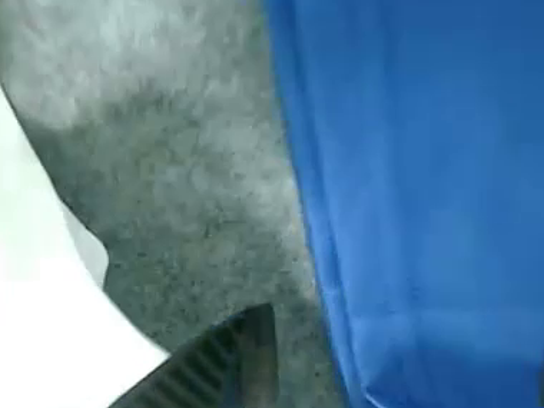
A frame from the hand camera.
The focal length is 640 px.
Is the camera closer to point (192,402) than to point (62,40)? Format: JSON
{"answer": true}
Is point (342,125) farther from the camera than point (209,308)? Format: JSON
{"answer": false}
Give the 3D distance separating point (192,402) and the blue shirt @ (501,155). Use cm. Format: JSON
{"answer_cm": 9.1}
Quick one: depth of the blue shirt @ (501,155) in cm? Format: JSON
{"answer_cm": 14.8}
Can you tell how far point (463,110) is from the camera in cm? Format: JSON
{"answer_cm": 14.4}
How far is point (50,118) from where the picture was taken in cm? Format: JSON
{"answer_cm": 14.9}
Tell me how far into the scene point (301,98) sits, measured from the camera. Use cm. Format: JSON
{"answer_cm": 14.5}
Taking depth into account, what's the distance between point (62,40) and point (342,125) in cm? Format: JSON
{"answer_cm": 6.3}
